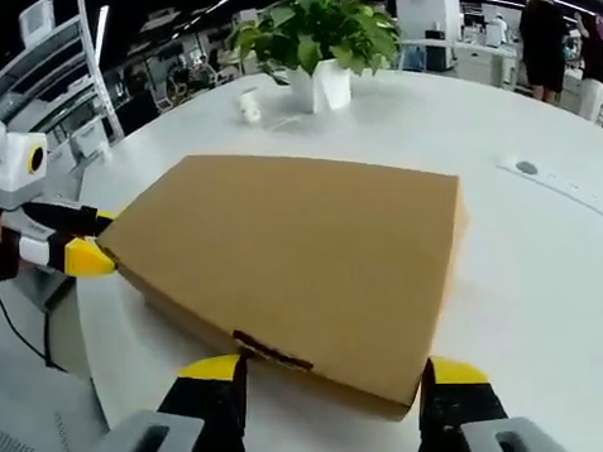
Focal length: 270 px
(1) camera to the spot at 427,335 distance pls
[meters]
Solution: 0.087 m
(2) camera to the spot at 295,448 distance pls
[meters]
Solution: 0.135 m
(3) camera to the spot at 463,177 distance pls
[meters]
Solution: 0.308 m
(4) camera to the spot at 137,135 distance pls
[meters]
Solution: 1.053 m
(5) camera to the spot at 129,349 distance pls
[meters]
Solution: 0.221 m
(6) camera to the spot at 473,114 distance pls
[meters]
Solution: 0.471 m
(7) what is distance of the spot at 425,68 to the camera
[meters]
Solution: 3.550 m
